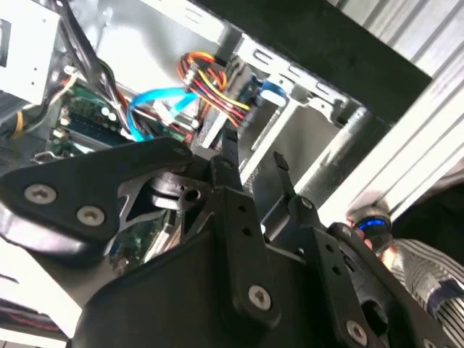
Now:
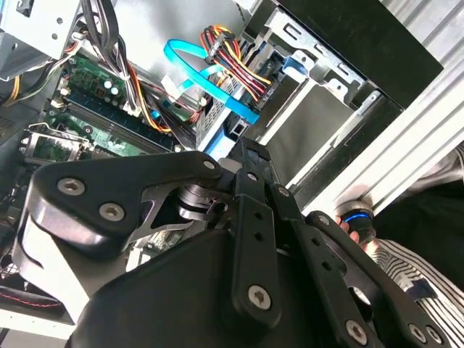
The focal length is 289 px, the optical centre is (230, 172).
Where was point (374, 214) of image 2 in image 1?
[391, 219]
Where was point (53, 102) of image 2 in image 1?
[55, 132]
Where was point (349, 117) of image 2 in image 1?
[337, 134]
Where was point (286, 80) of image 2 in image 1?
[264, 103]
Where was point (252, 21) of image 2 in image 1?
[220, 51]
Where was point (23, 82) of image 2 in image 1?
[27, 115]
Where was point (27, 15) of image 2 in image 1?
[4, 65]
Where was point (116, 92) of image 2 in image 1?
[114, 118]
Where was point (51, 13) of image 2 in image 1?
[26, 62]
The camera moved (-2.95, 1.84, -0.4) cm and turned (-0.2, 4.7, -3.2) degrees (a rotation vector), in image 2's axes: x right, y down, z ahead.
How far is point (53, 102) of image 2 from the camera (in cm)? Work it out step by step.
Same point in image 1: (55, 132)
Lens distortion: small
Corrected for the turn = (55, 132) rotated by (0.2, -4.7, 3.2) degrees = (23, 118)
Disparity in x = 23 - 53 = -30 px
Pixels from centre = 23 - 230 = -207 px
Depth = (focal length · move right - pixels from centre · move ahead) / disparity = (289 · (-2.95) - (-207) · (-0.4)) / (-30) = (-852.55 - 82.8) / (-30) = -935.35 / (-30) = 31.2 cm
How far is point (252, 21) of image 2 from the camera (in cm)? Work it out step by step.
Same point in image 1: (220, 51)
Lens distortion: small
Corrected for the turn = (220, 51) rotated by (0.2, -4.7, 3.2) degrees = (203, 48)
Disparity in x = 203 - 252 = -49 px
Pixels from centre = 203 - 230 = -27 px
Depth = (focal length · move right - pixels from centre · move ahead) / disparity = (289 · (-2.95) - (-27) · (-0.4)) / (-49) = (-852.55 - 10.8) / (-49) = -863.35 / (-49) = 17.6 cm
